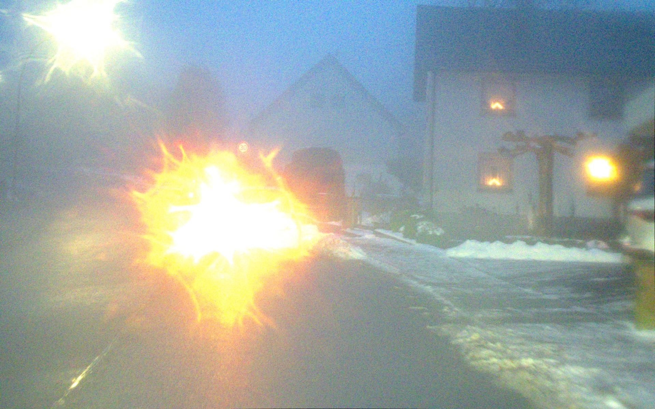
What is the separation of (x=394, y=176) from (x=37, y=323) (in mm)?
55573

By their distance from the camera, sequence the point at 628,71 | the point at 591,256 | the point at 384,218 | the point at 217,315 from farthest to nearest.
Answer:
1. the point at 628,71
2. the point at 384,218
3. the point at 591,256
4. the point at 217,315

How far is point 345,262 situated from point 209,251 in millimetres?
2917

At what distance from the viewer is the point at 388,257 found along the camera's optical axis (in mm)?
22731

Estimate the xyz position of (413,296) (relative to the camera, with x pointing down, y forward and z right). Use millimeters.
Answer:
(1264, 15512, 1177)

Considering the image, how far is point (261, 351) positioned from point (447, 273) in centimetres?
939

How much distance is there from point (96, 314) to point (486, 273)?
7951 millimetres

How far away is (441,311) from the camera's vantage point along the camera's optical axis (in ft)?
45.4

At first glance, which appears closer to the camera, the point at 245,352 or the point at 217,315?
the point at 245,352

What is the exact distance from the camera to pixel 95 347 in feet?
35.9

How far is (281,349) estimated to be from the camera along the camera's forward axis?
1085 cm

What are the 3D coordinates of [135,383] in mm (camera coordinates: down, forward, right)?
(1391, 8941, -1452)

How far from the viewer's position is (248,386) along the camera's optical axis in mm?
8892

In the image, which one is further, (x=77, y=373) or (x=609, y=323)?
(x=609, y=323)

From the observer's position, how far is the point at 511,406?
8.29 meters

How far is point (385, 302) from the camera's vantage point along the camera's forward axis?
1515 centimetres

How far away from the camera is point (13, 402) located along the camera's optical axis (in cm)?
808

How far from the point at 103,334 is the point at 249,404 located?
3.75 meters

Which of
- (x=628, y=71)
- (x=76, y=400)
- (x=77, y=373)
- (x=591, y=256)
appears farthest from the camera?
(x=628, y=71)

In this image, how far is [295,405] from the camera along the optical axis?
8.17 meters

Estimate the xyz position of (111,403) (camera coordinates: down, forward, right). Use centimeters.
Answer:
(141, 816, -150)

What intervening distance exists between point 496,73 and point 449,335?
31.1 meters

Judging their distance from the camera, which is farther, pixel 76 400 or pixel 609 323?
pixel 609 323
